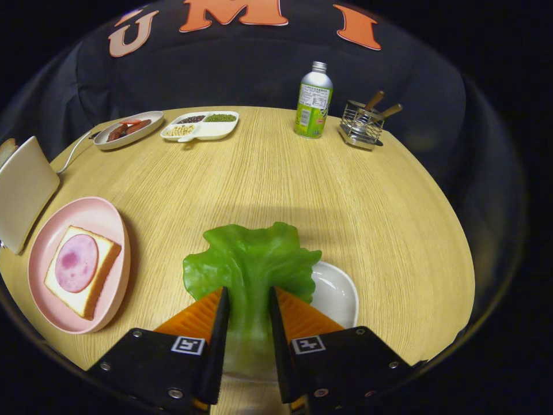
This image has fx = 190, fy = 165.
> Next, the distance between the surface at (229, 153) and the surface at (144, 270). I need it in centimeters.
24.1
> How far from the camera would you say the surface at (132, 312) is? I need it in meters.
0.117
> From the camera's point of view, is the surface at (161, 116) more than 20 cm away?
Yes.
